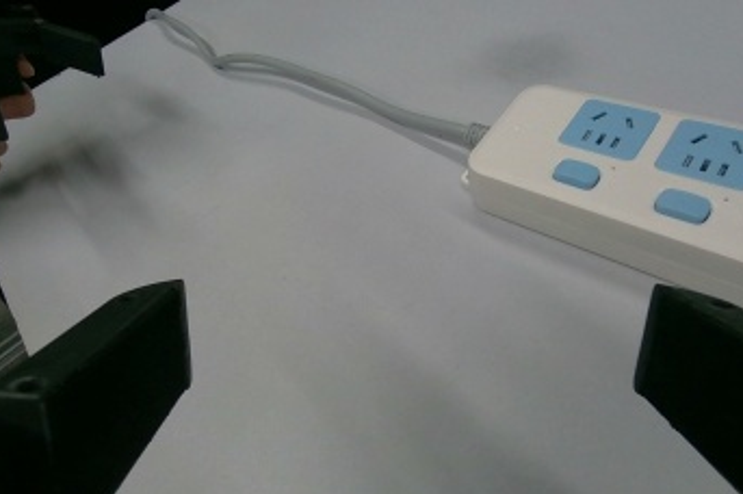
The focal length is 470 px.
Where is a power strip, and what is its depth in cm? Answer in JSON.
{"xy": [679, 191], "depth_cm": 18.4}
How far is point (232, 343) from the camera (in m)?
0.236
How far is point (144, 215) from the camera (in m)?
0.314
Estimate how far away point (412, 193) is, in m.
0.261
